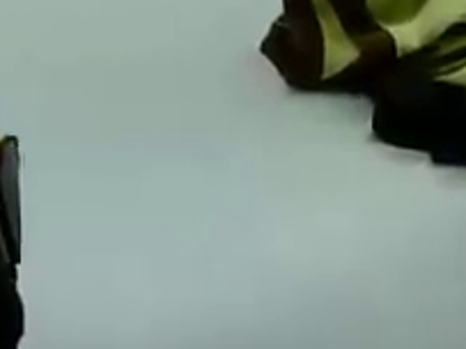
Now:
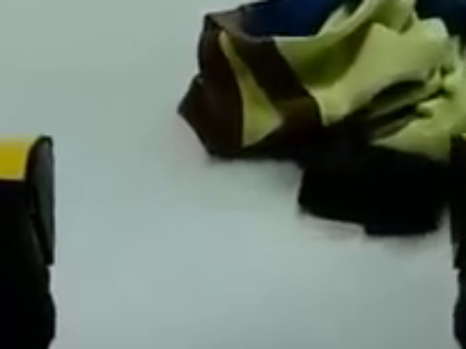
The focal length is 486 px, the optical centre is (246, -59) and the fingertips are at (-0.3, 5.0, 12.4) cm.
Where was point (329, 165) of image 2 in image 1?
[399, 99]
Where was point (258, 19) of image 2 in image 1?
out of view
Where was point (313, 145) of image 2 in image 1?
[387, 76]
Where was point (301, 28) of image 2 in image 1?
out of view
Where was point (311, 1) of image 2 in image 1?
out of view
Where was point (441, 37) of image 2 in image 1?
out of view
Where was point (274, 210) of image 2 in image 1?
[349, 137]
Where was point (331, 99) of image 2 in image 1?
[405, 33]
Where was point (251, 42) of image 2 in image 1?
out of view
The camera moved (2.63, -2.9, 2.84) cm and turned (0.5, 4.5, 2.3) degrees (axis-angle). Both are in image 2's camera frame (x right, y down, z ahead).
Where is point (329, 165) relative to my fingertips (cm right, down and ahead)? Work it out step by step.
Match in image 1: (399, 99)
Lens distortion: too large to triangulate
Estimated depth ≈ 23.1 cm
Right of the camera ≈ 4.3 cm
Down from the camera ≈ 11.6 cm
From the fingertips = (right, down, depth) − fingertips = (4.3, 11.6, 23.1) − (-0.3, 5.0, 12.4) = (4.6, 6.6, 10.7) cm
Between the fingers? no
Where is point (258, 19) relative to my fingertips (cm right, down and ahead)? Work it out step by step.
Match in image 1: out of view, so can't triangulate
Estimated depth ≈ 27.4 cm
Right of the camera = (x − centre x) × depth ÷ focal length = (258 − 246) × 27.4 ÷ 486 = 0.7 cm
Down from the camera = (y − centre y) × depth ÷ focal length = (19 − (-59)) × 27.4 ÷ 486 = 4.4 cm
From the fingertips = (right, down, depth) − fingertips = (0.7, 4.4, 27.4) − (-0.3, 5.0, 12.4) = (1.0, -0.6, 15.0) cm
Between the fingers? no
